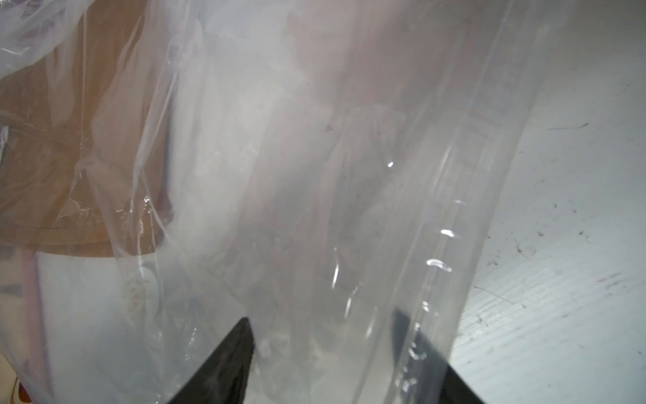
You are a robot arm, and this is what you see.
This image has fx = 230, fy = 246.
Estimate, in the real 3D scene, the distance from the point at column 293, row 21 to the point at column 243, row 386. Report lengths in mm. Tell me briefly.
Roughly 242 millimeters.

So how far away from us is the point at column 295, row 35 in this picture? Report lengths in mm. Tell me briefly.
Maybe 198 millimeters.

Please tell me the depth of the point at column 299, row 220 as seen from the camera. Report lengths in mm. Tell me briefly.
Looks like 179 millimeters.

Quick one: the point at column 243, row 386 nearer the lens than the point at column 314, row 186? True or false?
true

